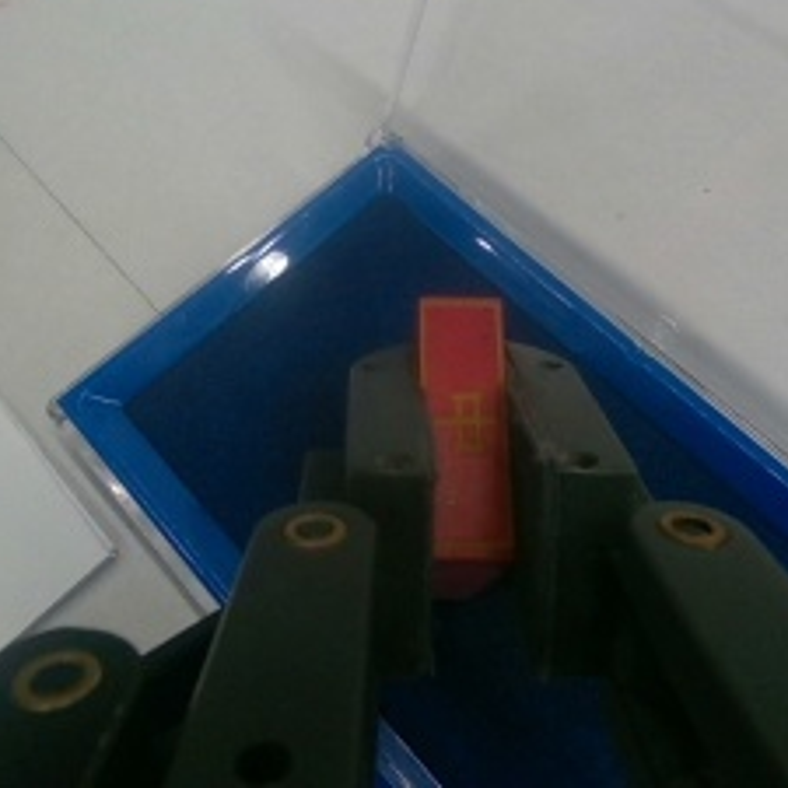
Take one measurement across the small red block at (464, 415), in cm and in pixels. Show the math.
True size ≈ 3.8 cm
Edge pixels: (459, 298), (473, 588)
Size in the image = sqrt((473 - 459)^2 + (588 - 298)^2) = 290 px
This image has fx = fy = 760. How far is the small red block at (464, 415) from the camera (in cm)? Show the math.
Distance = focal length * true size / size in the image = 760 * 3.8 / 290 = 10.0 cm
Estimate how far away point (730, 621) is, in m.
0.059
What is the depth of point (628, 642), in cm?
7.3
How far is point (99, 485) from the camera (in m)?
0.145
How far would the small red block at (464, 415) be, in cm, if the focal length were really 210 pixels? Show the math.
Distance = focal length * true size / size in the image = 210 * 3.8 / 290 = 2.8 cm
